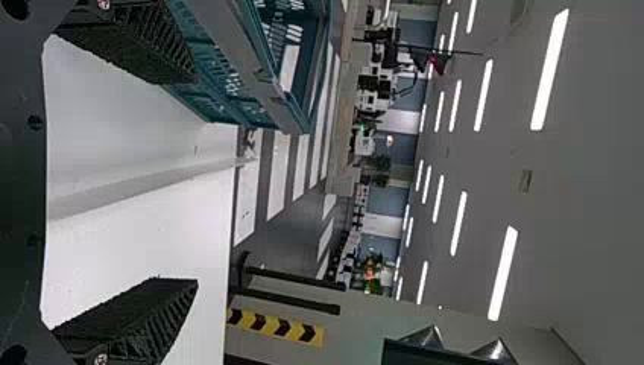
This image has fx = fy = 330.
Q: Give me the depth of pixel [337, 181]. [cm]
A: Approximately 683.9 centimeters.
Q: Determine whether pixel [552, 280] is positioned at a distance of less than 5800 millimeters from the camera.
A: Yes.
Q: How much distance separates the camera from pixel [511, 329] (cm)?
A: Approximately 274.4 centimeters.
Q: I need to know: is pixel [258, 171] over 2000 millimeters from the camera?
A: Yes.
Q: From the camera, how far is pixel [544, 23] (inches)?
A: Approximately 153.7 inches.
